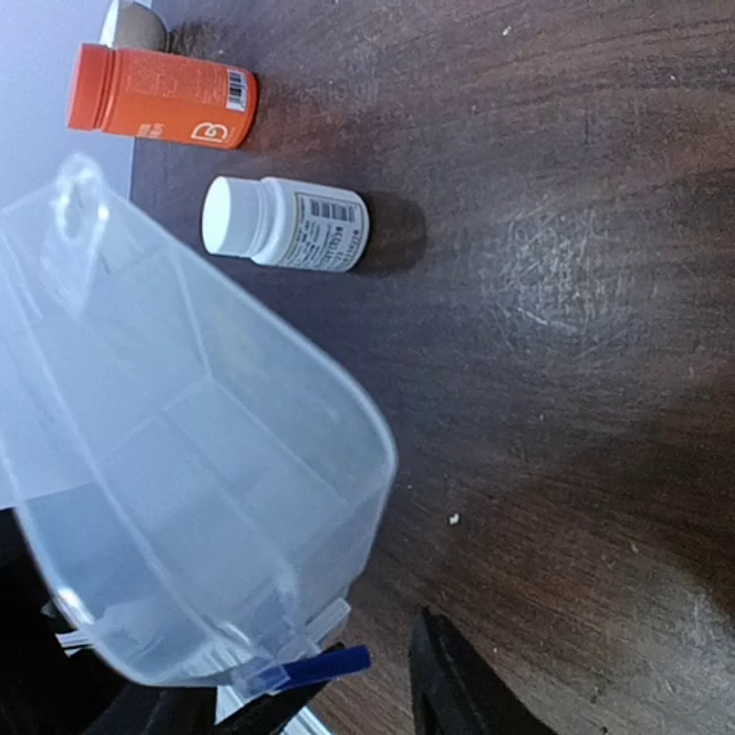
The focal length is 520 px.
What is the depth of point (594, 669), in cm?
11.4
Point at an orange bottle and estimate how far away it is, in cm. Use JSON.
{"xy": [135, 92], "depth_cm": 24.4}
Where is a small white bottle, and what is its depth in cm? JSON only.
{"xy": [285, 222], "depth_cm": 17.9}
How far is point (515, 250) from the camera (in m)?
0.142
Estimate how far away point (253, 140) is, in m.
0.286
